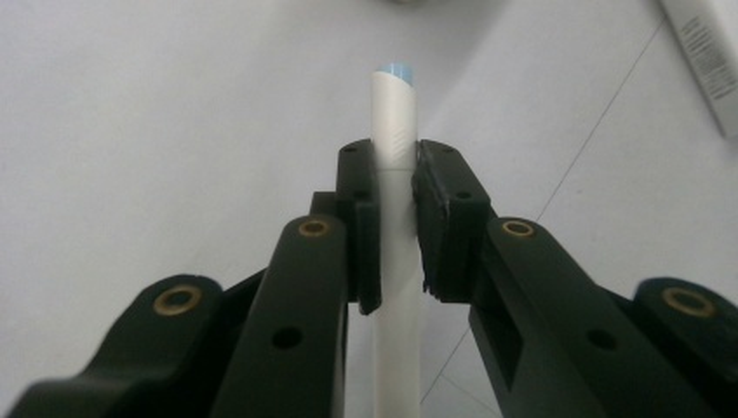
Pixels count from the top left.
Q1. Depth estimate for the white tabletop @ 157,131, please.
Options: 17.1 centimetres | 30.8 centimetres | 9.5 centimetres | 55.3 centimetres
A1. 17.1 centimetres

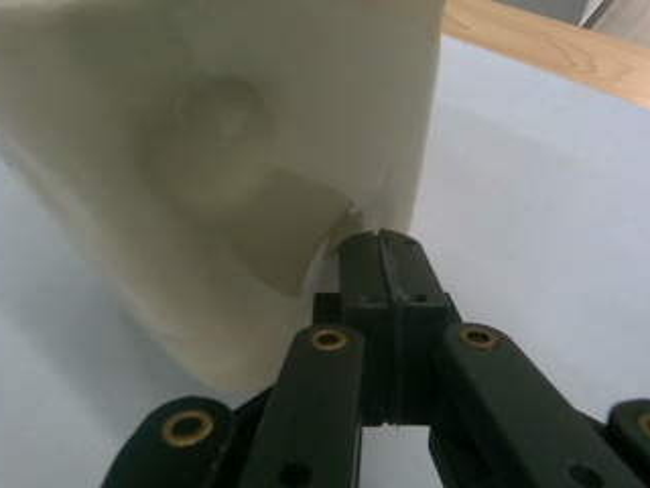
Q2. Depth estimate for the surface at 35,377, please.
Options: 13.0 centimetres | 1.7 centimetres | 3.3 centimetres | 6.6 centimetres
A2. 13.0 centimetres

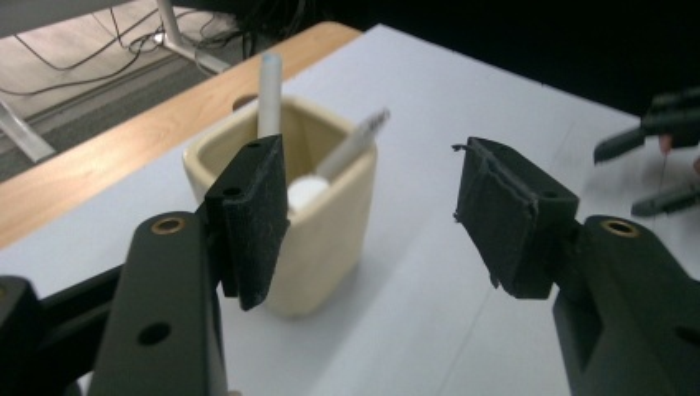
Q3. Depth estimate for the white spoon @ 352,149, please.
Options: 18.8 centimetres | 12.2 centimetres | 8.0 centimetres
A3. 18.8 centimetres

